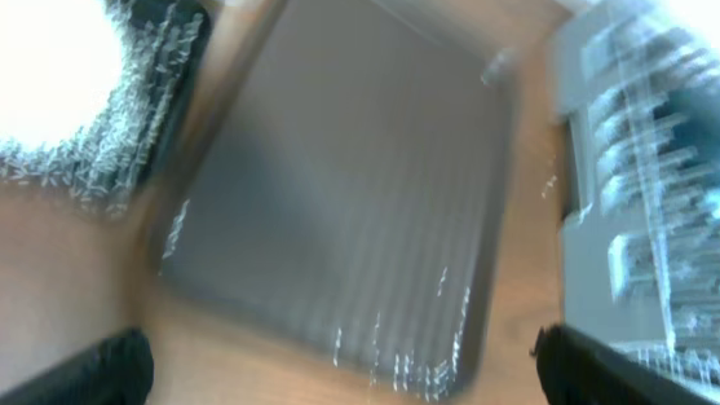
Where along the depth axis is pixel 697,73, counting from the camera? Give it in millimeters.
Roughly 641 mm

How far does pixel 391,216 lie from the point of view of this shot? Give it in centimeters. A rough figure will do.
Roughly 39 cm

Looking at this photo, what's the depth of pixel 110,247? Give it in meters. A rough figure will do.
Roughly 0.27 m

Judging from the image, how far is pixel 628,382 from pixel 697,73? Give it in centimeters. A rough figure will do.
Roughly 77 cm

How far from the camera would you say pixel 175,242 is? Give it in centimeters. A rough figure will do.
Roughly 29 cm

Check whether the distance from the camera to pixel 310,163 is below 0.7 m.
Yes

